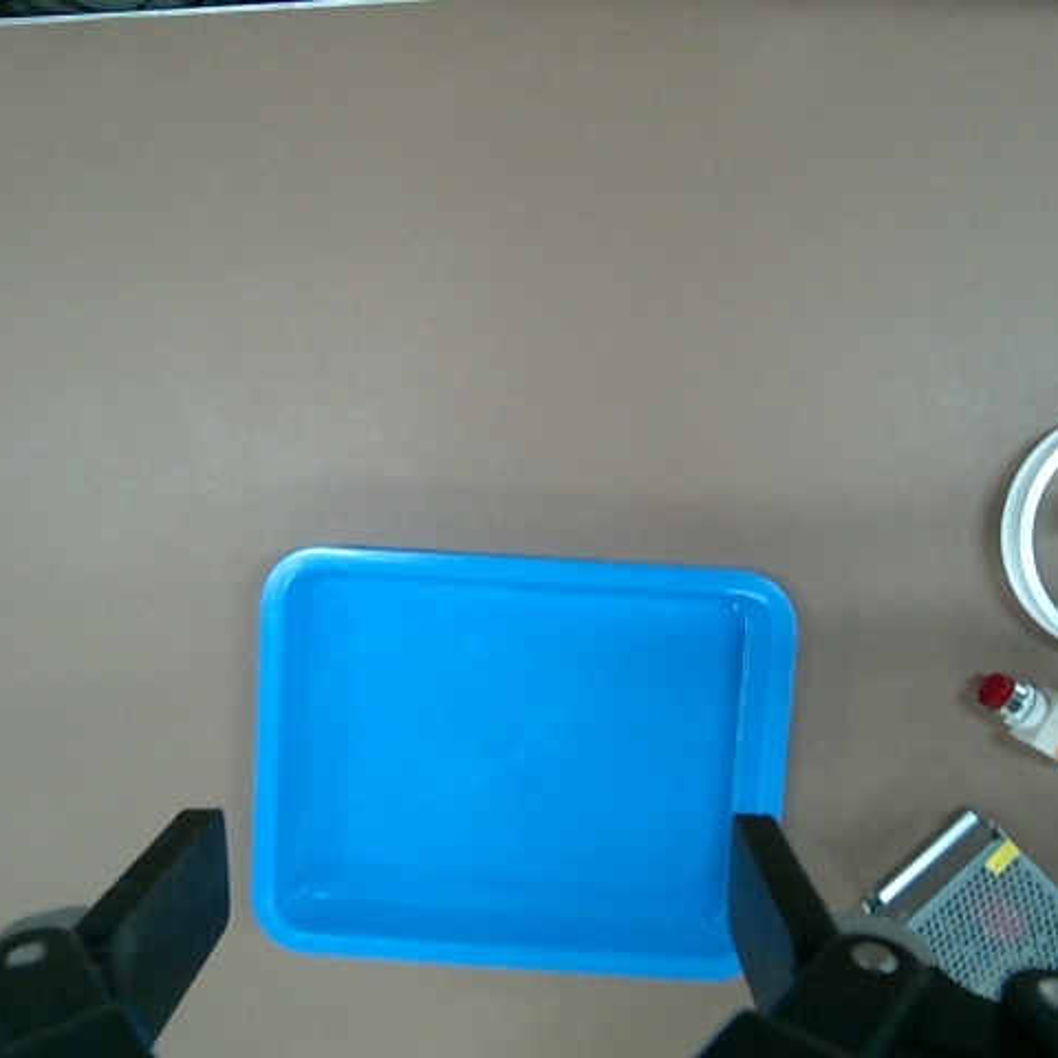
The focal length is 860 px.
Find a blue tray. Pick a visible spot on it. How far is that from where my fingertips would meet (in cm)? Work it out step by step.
Where the fingertips would meet: at (477, 861), depth: about 16.4 cm
Blue tray: at (512, 750), depth: about 56.5 cm
Ahead = object depth - fingertip depth = 56.5 - 16.4 = 40.1 cm
Right of the fingertips: about -0.2 cm
Down from the fingertips: about 7.8 cm
Distance = sqrt(ahead^2 + right^2 + down^2) = sqrt(40.1^2 + (-0.2)^2 + 7.8^2) = 40.9 cm
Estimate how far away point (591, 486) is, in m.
0.56
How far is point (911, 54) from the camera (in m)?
0.54
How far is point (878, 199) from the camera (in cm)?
54.3
